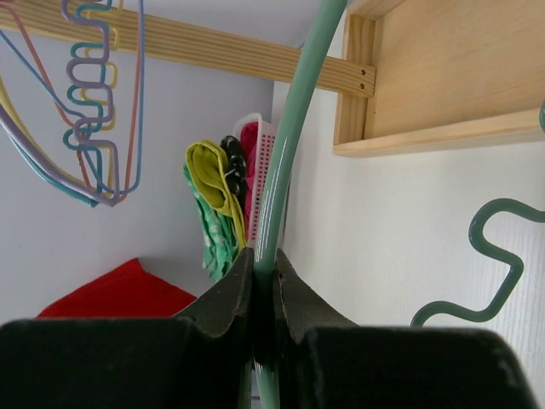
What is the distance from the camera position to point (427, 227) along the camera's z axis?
0.411 m

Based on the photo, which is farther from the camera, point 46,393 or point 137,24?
point 137,24

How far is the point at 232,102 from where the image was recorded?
103.7 centimetres

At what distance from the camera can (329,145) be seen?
66.0cm

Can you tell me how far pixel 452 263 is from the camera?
373mm

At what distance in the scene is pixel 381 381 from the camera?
30mm

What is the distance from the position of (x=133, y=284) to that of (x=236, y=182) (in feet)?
1.531

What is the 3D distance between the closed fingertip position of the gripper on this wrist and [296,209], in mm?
638

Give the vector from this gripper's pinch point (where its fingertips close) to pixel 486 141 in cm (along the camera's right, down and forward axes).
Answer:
(20.7, -8.3, 16.4)

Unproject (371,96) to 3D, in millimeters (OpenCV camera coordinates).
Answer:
(158, -176, 530)

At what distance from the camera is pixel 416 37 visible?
44.4 centimetres

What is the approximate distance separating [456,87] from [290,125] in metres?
0.366

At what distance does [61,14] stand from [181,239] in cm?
71.7

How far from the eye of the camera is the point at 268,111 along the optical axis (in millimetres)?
1076

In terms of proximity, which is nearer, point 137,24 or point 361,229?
point 137,24

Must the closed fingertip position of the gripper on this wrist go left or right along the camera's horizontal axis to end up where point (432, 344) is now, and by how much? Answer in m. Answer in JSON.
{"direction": "right", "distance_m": 0.019}

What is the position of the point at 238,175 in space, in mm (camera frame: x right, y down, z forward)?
(-73, -68, 729)

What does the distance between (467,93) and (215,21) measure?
24.39 inches

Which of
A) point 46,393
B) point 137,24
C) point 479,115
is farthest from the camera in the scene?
point 137,24

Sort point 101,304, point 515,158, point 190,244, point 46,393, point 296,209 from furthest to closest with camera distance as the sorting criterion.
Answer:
point 190,244, point 101,304, point 296,209, point 515,158, point 46,393

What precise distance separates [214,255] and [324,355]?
0.739 metres

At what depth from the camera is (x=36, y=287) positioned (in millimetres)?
889

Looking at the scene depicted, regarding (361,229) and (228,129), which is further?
(228,129)

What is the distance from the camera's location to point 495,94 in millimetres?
335

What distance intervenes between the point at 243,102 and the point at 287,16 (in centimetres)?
35.7

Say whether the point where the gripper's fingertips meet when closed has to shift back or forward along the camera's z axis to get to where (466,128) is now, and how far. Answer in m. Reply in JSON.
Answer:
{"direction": "forward", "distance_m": 0.164}

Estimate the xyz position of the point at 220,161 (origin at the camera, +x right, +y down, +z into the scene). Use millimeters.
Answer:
(-112, -99, 726)
